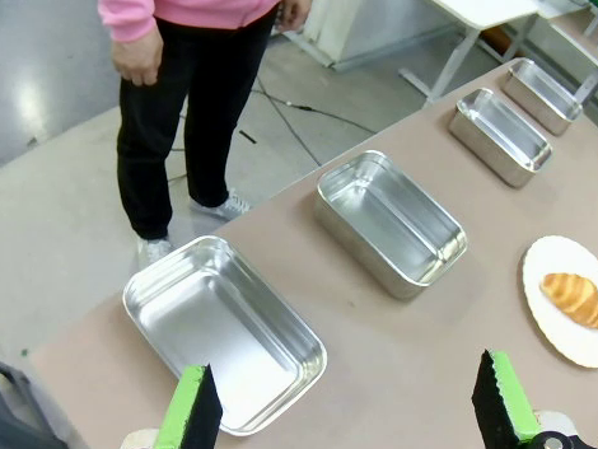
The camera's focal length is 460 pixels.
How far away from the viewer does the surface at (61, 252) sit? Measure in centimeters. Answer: 138.0
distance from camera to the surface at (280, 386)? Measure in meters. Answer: 0.448
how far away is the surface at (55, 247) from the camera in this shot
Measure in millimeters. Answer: 1384
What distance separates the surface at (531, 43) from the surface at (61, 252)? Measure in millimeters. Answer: 3307
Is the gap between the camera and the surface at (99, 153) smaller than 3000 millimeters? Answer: Yes
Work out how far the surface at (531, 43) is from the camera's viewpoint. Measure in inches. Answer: 117.3
